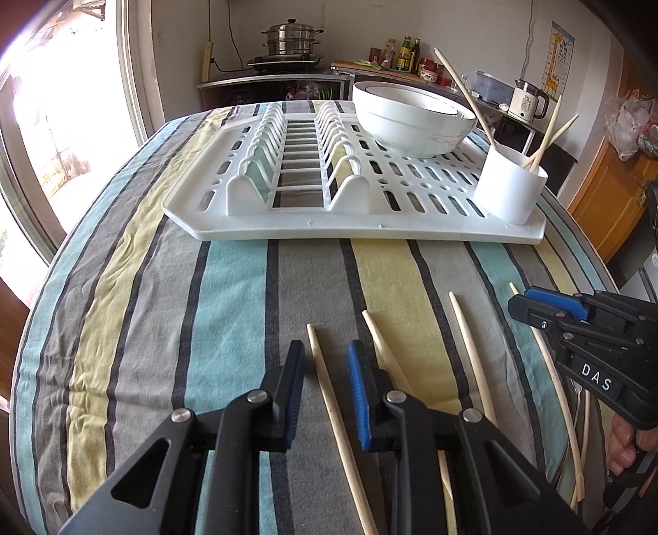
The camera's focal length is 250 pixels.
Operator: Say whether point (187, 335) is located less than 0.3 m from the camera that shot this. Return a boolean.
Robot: true
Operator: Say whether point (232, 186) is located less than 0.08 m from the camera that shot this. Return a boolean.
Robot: false
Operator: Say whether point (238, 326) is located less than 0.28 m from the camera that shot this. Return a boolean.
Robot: true
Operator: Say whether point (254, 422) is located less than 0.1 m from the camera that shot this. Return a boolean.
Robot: true
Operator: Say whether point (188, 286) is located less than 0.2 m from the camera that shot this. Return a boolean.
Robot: true
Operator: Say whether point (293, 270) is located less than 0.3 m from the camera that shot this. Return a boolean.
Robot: true
